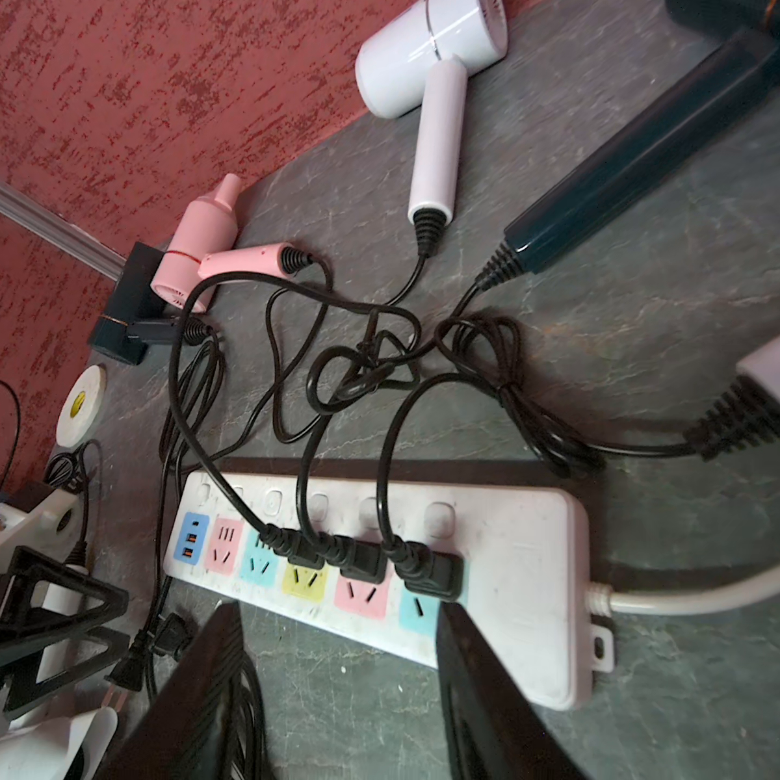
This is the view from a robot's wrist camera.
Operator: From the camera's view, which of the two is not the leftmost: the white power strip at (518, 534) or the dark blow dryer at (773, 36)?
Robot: The dark blow dryer.
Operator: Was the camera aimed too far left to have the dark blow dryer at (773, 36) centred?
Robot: Yes.
